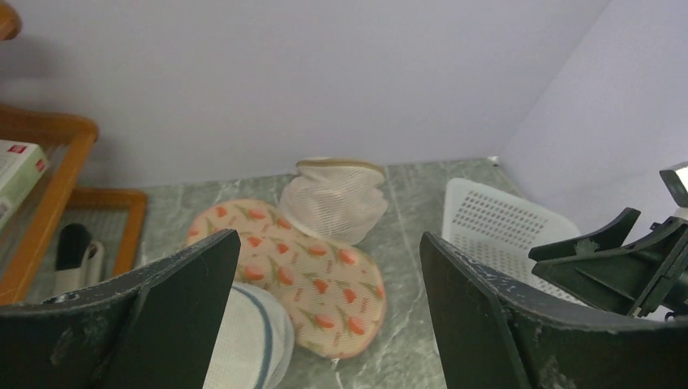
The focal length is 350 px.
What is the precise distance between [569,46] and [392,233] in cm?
56.6

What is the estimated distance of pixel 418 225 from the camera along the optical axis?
0.704 metres

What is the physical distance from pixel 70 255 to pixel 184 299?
0.435 meters

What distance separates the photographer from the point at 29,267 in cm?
31.8

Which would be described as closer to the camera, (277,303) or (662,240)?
(662,240)

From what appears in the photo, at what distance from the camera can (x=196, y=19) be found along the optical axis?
1.497 ft

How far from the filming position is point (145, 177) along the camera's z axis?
1.981 ft

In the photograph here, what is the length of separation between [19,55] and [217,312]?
0.499m

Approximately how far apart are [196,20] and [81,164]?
23.3cm

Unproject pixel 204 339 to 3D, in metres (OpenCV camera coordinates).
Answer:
(-0.046, 0.047, 0.115)

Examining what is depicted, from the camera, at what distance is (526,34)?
684 mm

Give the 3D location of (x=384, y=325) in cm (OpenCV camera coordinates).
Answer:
(6.5, 19.9, 53.9)

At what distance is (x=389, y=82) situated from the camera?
2.126 feet

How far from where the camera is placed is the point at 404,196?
75.7 centimetres

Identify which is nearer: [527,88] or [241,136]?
[241,136]

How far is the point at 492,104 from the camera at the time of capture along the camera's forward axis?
2.628 ft

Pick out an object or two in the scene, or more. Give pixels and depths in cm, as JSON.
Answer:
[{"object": "bag", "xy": [247, 344], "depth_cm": 35.9}]

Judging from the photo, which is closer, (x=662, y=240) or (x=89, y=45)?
(x=662, y=240)
